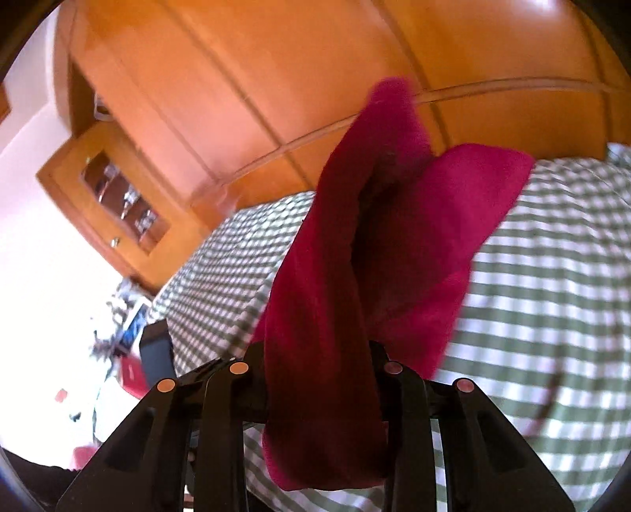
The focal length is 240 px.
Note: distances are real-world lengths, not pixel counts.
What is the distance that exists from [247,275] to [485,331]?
0.473 metres

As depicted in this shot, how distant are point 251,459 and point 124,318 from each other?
2.195 m

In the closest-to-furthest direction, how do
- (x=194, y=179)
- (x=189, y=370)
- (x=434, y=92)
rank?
(x=434, y=92) < (x=189, y=370) < (x=194, y=179)

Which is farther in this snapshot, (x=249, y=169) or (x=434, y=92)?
(x=249, y=169)

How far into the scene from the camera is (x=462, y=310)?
0.222 meters

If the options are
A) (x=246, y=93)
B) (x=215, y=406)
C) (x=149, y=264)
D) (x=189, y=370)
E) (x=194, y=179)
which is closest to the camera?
(x=215, y=406)

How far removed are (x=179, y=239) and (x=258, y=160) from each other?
1.970 m

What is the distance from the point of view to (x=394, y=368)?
77 millimetres

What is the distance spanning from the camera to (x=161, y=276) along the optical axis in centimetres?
213.9

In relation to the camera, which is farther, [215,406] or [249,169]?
[249,169]

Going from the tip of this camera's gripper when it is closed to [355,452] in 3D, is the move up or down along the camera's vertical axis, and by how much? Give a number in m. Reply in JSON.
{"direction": "down", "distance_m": 0.020}

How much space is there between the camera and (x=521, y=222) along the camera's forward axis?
0.762ft

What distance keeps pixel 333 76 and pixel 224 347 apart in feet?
1.800

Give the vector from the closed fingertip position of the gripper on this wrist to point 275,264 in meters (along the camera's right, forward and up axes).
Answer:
(-0.083, 0.372, 0.036)

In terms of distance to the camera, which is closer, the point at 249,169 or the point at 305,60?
the point at 305,60

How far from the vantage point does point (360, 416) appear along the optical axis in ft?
0.208

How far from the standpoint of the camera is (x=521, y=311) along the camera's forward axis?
0.582 ft

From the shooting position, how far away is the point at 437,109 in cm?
34.6

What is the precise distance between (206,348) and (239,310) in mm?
106

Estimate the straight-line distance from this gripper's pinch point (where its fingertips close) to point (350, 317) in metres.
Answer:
0.051

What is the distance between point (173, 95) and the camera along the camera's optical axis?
0.547 metres

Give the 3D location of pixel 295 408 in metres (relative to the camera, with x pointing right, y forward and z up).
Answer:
(-0.007, 0.068, -0.046)

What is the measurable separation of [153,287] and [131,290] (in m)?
0.358

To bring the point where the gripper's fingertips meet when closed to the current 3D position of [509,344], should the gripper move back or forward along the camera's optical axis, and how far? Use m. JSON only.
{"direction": "forward", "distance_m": 0.039}

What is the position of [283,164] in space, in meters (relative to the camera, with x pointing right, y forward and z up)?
(-0.091, 0.652, 0.284)

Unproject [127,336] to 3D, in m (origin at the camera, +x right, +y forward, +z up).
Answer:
(-1.635, 1.583, -0.627)

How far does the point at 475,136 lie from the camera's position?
342mm
